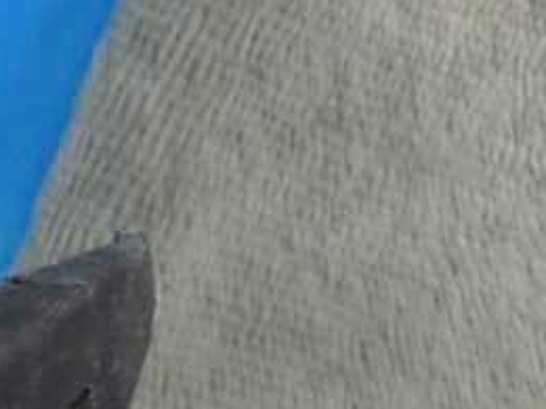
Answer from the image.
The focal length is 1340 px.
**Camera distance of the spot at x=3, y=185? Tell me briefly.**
Roughly 18.2 centimetres from the viewpoint.

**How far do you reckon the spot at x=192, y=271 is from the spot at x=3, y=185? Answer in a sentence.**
That's roughly 2.8 centimetres.

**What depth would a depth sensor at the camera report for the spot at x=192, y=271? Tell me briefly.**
Approximately 18.3 centimetres.

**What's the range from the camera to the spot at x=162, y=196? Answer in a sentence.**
The depth is 18.2 centimetres.

